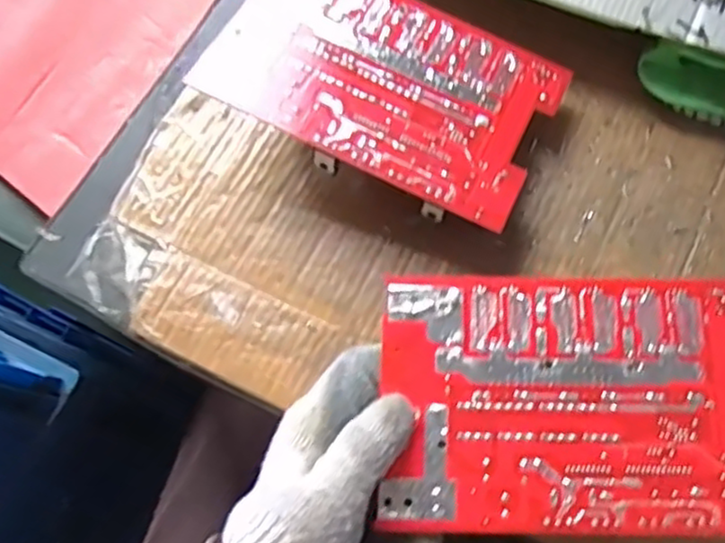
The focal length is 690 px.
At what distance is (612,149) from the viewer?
0.426 m

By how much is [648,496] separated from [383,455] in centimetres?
13.1

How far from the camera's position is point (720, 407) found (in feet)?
1.090

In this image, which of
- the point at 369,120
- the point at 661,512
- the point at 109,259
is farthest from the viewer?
the point at 109,259

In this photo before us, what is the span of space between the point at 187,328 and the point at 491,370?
0.184m

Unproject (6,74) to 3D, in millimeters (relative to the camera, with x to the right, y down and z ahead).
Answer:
(-278, -157, 589)

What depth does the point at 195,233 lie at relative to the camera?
1.459ft

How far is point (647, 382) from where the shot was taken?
34.0 centimetres

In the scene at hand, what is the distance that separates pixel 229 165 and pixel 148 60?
0.194 m

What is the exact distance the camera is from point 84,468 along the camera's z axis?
0.714 metres

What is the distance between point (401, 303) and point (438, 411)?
59 mm

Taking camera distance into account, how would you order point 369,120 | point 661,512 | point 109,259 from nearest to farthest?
point 661,512 → point 369,120 → point 109,259

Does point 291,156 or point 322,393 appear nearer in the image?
point 322,393

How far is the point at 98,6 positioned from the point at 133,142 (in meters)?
0.193

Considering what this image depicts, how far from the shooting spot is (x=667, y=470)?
32.7cm

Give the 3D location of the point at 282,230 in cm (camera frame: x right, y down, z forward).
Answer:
(-4.8, -2.6, 43.9)

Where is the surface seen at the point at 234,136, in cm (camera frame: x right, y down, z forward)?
(-8.2, -8.8, 46.6)

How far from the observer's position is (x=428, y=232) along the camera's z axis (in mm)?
419

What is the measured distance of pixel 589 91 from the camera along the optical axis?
17.27 inches

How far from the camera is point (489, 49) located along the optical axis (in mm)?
426

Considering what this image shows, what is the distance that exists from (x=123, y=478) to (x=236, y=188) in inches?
16.87

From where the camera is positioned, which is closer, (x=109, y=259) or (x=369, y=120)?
(x=369, y=120)

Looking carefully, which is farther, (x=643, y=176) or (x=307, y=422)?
(x=643, y=176)
